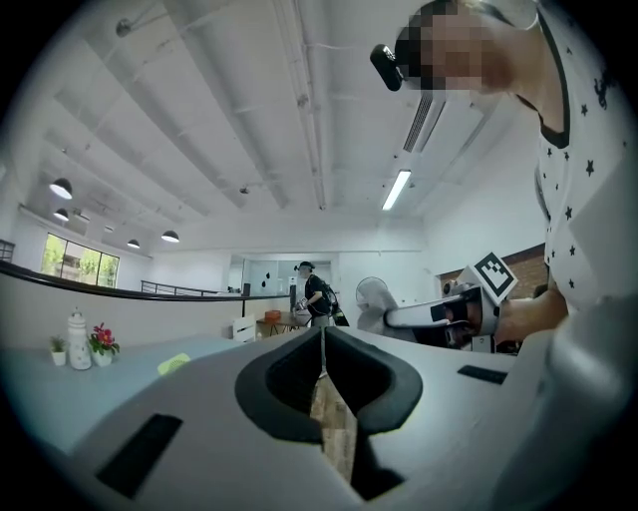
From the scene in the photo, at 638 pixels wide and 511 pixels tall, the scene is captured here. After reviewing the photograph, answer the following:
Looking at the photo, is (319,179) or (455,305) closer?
(455,305)

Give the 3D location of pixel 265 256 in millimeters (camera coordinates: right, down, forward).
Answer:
(-2116, 158, 5586)

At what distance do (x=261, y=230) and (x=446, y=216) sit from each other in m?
4.994

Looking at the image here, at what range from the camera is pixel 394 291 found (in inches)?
138.75

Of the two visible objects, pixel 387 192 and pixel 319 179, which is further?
pixel 387 192

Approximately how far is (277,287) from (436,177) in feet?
19.248

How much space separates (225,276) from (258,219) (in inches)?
82.48

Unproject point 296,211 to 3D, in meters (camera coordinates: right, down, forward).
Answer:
(-0.720, -1.263, 4.391)

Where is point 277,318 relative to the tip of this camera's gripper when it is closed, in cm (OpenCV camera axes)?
(-58.8, 84.2, 178.3)

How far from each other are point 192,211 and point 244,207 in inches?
71.05

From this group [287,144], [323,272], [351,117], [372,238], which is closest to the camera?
[351,117]

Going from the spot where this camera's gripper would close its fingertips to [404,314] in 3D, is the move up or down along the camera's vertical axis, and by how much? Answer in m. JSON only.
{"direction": "down", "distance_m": 0.024}

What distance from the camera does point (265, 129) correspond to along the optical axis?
2.047 m

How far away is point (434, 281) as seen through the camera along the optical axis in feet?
11.070

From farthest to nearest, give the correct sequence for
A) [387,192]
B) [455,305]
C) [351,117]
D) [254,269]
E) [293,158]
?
1. [254,269]
2. [387,192]
3. [293,158]
4. [351,117]
5. [455,305]

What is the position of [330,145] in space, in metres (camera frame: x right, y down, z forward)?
(0.173, -1.861, 2.258)

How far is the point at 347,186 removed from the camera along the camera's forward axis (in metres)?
3.335

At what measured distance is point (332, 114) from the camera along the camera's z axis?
5.858ft

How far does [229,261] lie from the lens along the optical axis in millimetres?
4330

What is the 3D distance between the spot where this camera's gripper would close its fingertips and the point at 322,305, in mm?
2234

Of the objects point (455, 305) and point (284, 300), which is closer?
point (455, 305)

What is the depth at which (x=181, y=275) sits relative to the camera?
4101 mm

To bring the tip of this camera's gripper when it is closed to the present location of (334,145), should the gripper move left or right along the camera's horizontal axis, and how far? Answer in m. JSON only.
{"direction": "right", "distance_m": 0.243}

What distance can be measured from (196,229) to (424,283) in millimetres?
7468

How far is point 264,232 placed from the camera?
14.278 ft

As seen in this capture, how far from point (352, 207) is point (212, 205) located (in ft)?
14.386

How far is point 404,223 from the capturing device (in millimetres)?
3909
